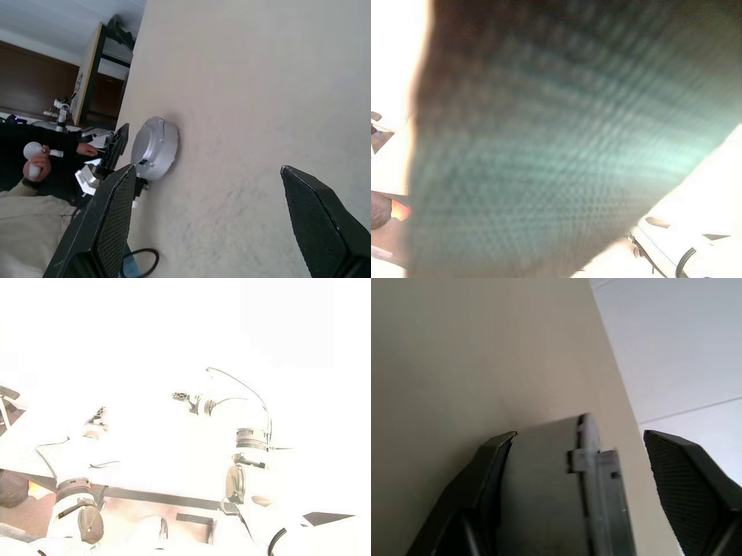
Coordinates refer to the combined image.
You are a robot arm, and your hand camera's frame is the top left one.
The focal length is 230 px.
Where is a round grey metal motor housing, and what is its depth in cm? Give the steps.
Pixel: (154, 148)
Edge pixels: (145, 179), (164, 120)
Size in pixels = √((164 − 145)² + (179 − 120)²) = 62 px
Actual size ≈ 9.2 cm
Depth = focal length × actual size ÷ size in pixels = 230 × 9.2 ÷ 62 = 34.1 cm
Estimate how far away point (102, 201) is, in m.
0.07
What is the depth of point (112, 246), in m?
0.07
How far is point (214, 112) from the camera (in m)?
0.26
